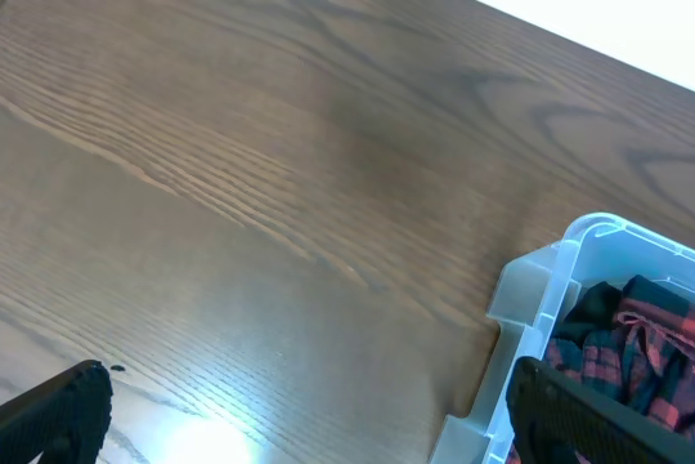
you're the gripper. is the container at (608, 250) less than 260 mm from your fingertips? (yes/no) -> no
Along the gripper's pointing direction, would the dark garment at (636, 356) lie beyond a 80 mm advance? (yes/no) -> yes
distance left right from fingers to the dark garment at (636, 356)? Reply in plain English. -> It comes to 265 mm to the right.
